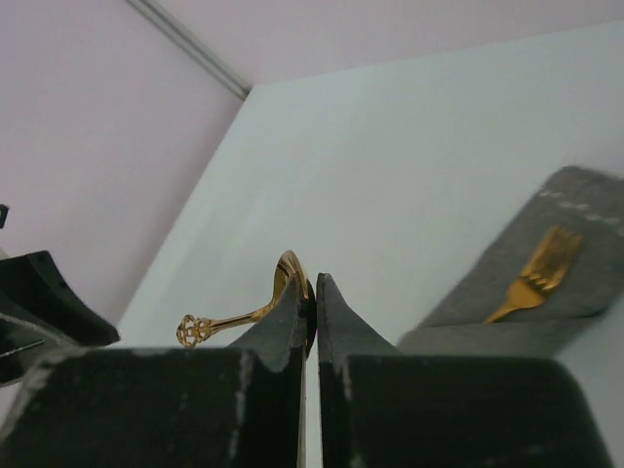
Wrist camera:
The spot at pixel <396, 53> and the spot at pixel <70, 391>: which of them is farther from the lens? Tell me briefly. The spot at pixel <396, 53> is farther.
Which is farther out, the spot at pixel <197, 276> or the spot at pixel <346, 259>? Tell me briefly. The spot at pixel <197, 276>, it's more distant.
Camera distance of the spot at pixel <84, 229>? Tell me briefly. 30.3 inches, roughly.
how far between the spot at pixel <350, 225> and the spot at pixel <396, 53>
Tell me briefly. Approximately 10.3 inches.
